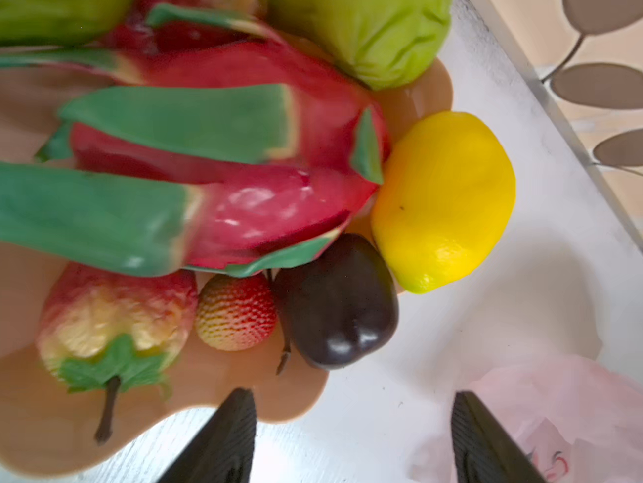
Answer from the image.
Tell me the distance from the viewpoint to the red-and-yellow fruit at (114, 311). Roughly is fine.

125 millimetres

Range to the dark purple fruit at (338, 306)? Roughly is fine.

144 millimetres

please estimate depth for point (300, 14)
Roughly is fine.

135 millimetres

